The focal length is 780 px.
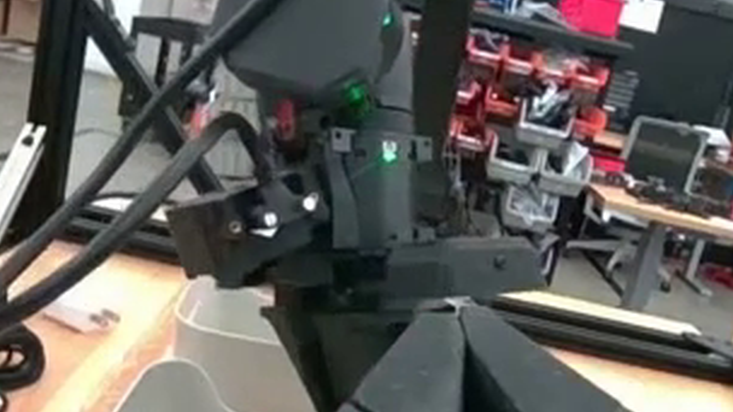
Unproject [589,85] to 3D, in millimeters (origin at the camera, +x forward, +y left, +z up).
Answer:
(2188, -630, 341)

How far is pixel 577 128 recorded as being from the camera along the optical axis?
223.5 centimetres

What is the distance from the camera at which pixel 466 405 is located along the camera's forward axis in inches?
3.41

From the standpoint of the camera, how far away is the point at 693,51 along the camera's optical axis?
3.668 m

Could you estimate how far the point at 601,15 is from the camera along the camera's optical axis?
2479mm

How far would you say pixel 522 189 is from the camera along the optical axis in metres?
2.219

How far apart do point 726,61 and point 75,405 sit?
12.456 ft

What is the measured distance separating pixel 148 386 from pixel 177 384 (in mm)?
24

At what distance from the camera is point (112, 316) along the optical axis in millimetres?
607

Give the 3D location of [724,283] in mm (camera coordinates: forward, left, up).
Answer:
(3769, -1747, -375)

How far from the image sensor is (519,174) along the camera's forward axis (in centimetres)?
218.8

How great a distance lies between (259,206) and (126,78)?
19.10 inches

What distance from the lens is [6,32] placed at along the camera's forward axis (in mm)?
5056

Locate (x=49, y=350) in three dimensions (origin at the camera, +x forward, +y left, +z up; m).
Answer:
(0.542, 0.220, -0.100)

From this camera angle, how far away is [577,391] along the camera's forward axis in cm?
7.5

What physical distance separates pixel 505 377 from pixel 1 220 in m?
0.678
